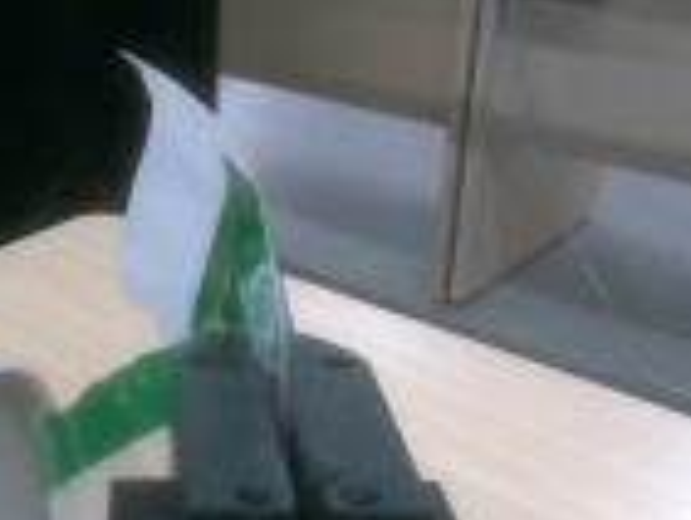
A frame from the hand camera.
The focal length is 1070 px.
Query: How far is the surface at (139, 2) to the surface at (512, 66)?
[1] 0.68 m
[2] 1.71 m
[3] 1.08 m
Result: 1
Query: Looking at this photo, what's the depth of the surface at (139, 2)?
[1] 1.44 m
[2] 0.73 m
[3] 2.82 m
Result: 1
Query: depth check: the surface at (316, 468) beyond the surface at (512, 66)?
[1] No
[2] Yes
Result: 1
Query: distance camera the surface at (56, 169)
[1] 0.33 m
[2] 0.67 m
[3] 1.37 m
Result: 3
